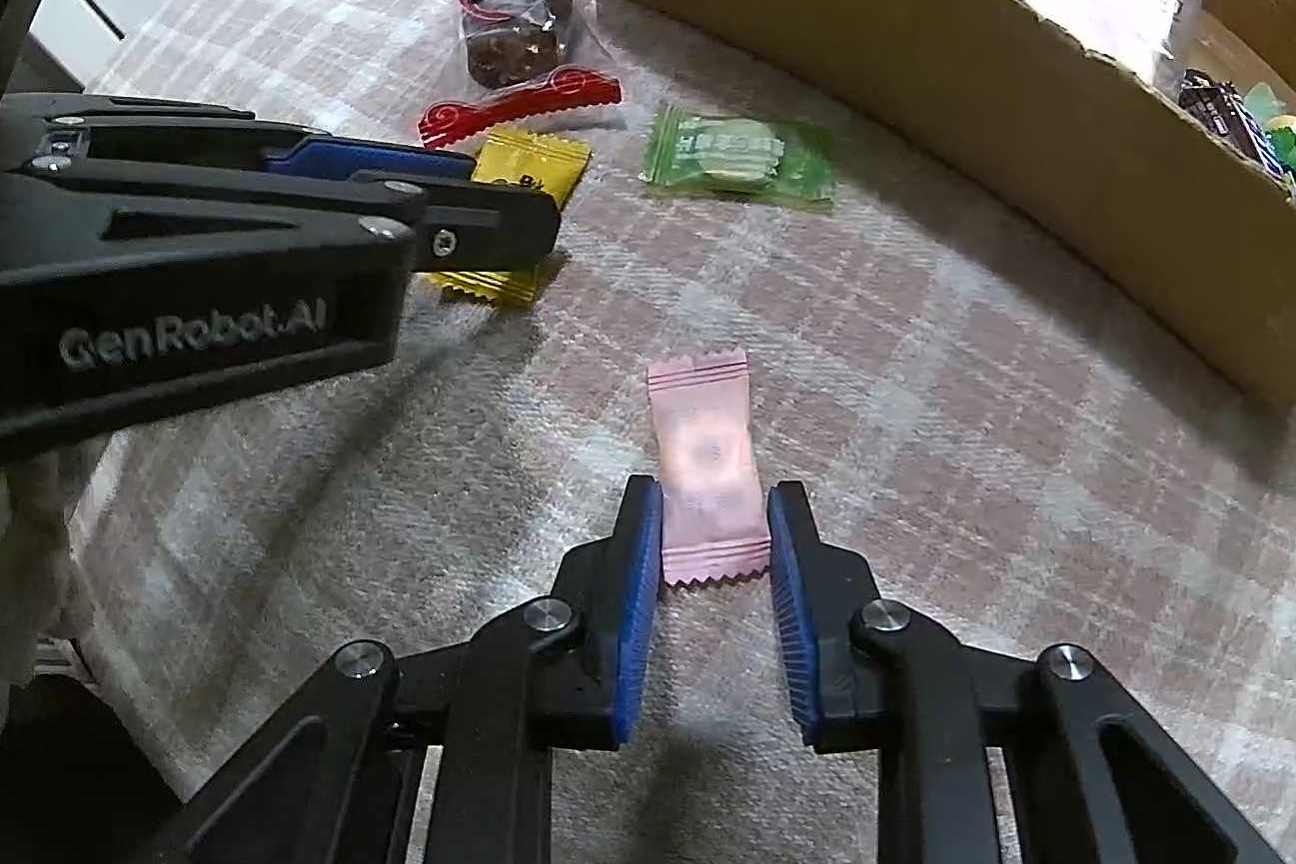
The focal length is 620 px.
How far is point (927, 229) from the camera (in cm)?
14.6
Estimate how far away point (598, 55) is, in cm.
16.9
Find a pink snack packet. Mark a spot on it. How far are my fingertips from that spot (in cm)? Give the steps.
Where the fingertips would meet: at (711, 512), depth ≈ 12.9 cm
Pink snack packet: at (716, 532), depth ≈ 12.3 cm
Forward = object depth - fingertip depth = 12.3 - 12.9 = -0.6 cm
Right of the fingertips ≈ 0.1 cm
Down from the fingertips ≈ 0.3 cm
Straight-line distance = √(forward² + right² + down²) = √((-0.6)² + 0.1² + 0.3²) = 0.7 cm
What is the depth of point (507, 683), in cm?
6.3
